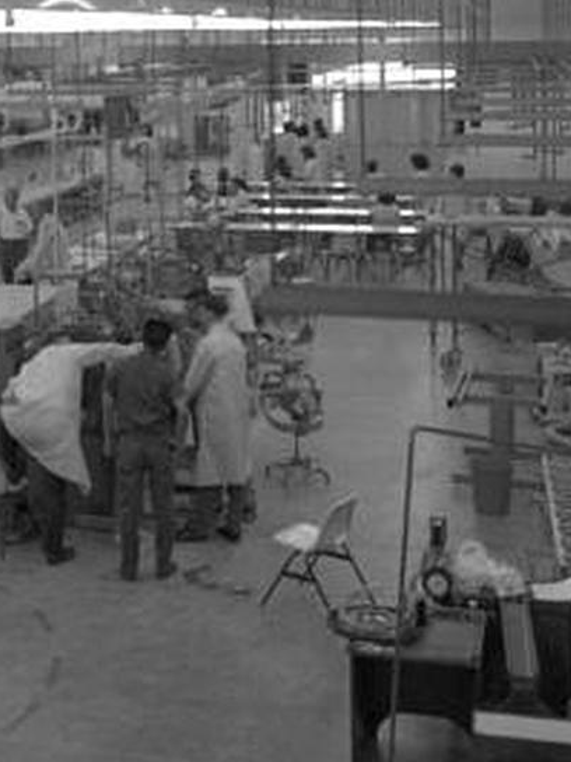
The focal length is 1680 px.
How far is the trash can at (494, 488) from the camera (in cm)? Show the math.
Edges: (491, 451), (491, 517)
Actual size: about 41.7 cm
Size in the image = 517 - 451 = 66 px
Depth = focal length * actual size / size in the image = 1680 * 41.7 / 66 = 1061.5 cm
